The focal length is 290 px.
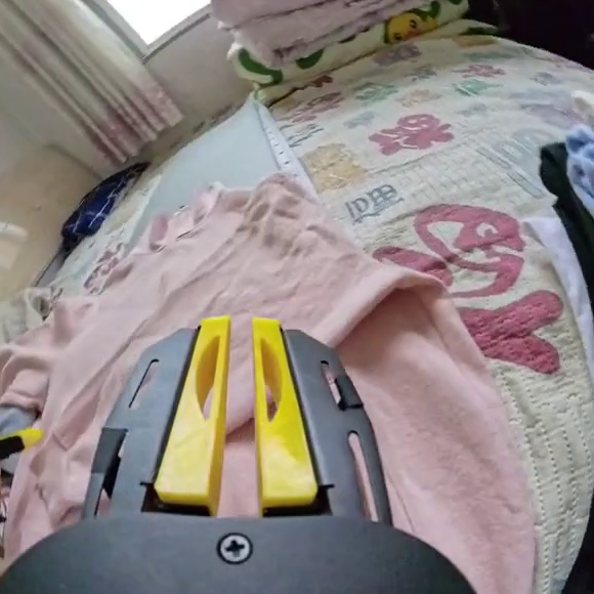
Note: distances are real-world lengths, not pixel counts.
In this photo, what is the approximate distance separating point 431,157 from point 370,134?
0.781 feet

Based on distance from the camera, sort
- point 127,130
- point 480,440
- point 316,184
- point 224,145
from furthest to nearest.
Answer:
point 127,130
point 224,145
point 316,184
point 480,440

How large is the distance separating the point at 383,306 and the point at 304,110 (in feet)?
3.67

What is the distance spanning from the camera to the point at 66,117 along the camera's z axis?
1.87 metres

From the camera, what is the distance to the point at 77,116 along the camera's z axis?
74.87 inches

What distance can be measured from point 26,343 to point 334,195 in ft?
3.79

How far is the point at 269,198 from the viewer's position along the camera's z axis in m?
0.58

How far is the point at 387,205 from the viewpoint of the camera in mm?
539

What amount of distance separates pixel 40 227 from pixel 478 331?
2860 millimetres

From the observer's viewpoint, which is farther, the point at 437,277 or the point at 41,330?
the point at 41,330

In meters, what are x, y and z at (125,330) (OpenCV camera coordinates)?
(-0.398, 0.072, 0.593)

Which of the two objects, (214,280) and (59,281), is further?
(59,281)

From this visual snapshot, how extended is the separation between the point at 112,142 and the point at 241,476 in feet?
9.94

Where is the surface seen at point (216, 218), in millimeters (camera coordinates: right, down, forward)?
(-202, -206, 720)

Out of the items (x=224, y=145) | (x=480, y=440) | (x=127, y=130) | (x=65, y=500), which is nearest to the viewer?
(x=480, y=440)

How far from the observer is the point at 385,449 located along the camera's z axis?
265 mm

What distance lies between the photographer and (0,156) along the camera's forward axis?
5.238ft

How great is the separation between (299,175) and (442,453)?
696 mm

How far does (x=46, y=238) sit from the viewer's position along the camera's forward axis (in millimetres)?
1822

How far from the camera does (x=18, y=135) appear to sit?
1803 mm

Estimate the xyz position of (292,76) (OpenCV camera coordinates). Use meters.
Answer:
(0.031, -1.194, 1.345)

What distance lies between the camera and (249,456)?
0.30 metres
